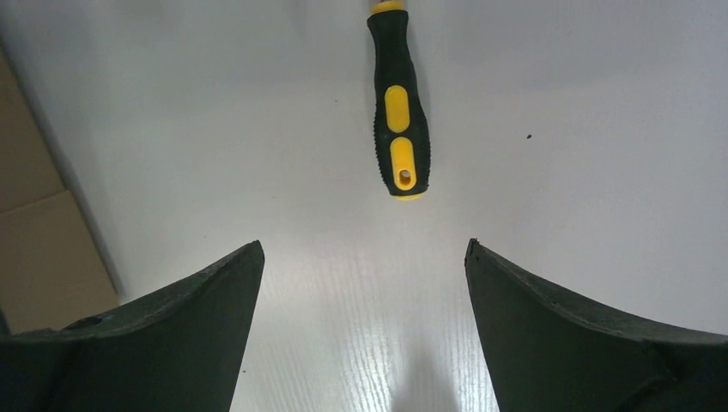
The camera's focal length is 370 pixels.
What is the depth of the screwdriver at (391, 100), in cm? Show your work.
True span: about 2.3 cm
Opposite edges: (376, 102), (419, 98)
Apparent span = sqrt((419 - 376)^2 + (102 - 98)^2) = 43 px
Depth = focal length * true span / apparent span = 370 * 2.3 / 43 = 19.8 cm
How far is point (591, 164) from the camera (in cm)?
22.0
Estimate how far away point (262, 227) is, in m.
0.247
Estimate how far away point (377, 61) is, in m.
0.195
